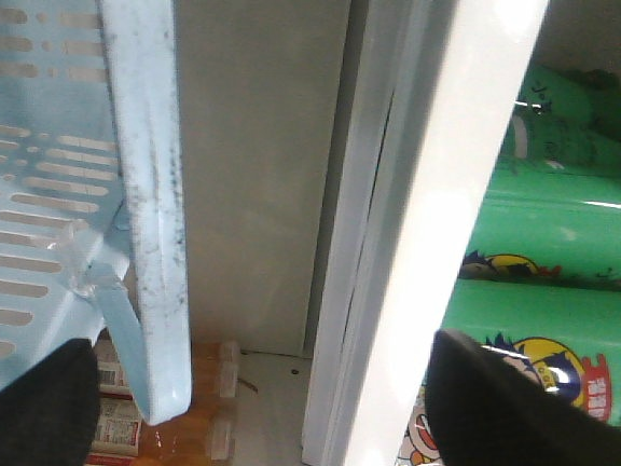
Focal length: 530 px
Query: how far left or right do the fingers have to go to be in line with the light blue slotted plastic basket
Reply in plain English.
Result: 12.1 centimeters to the left, more or less.
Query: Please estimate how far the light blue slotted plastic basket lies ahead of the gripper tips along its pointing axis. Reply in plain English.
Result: 17.0 centimeters along the approach axis.
